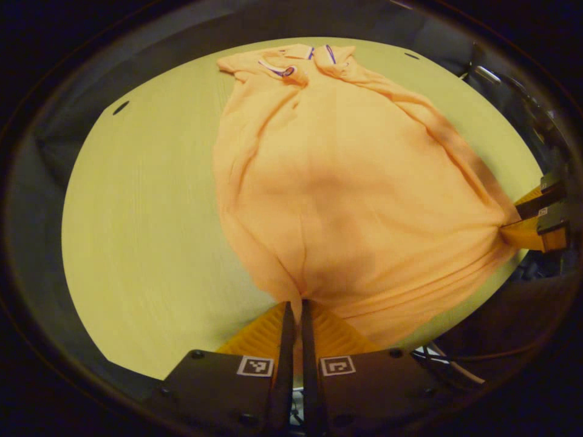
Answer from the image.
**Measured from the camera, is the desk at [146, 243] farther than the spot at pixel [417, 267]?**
yes

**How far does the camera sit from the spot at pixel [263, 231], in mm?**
Depth: 159mm.

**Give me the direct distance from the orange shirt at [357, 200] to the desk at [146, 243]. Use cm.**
22.0cm or so.

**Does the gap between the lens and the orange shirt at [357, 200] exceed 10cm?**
yes

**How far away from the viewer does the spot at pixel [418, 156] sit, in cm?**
Close to 16.9cm.

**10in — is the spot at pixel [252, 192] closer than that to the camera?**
yes

